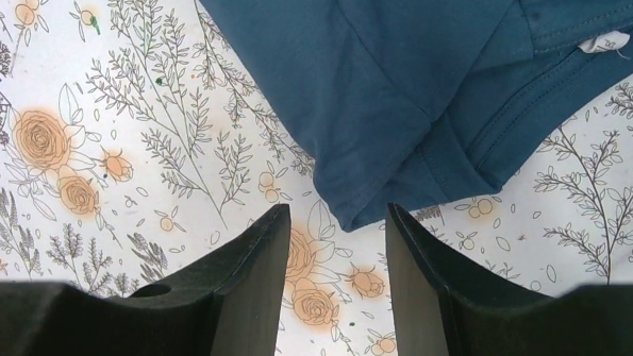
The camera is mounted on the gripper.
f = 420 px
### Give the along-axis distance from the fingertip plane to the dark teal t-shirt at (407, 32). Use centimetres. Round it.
roughly 9 cm

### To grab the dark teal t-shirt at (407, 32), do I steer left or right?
right

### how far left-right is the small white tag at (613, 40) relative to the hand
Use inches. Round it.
right 5 in

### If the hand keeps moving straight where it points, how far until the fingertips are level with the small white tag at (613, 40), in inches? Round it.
roughly 3 in

